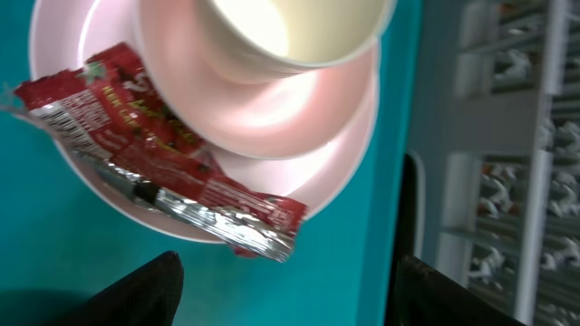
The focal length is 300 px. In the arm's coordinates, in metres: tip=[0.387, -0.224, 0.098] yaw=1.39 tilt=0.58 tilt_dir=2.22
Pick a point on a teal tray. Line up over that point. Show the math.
Teal tray: at (73, 244)
Where the gripper would land: (250, 233)
Error right in the picture ≈ -0.080 m
Error up in the picture ≈ -0.013 m
Picture right, in the arm's axes = (cos(yaw), sin(yaw)) = (cos(1.39), sin(1.39)) = (0.180, 0.984)
Picture up, in the arm's axes = (-sin(yaw), cos(yaw)) = (-0.984, 0.180)
Move = error right × picture right + error up × picture up = -0.080 × (0.180, 0.984) + (-0.013) × (-0.984, 0.180) = (-0.002, -0.081) m
Goal = tip + move = (0.387, -0.224) + (-0.002, -0.081) = (0.385, -0.305) m
Distance to move = √((-0.002)² + (-0.081)²) = 0.081 m
Lined up to begin with (within 0.02 m)? 0.081 ≥ 0.02, so no
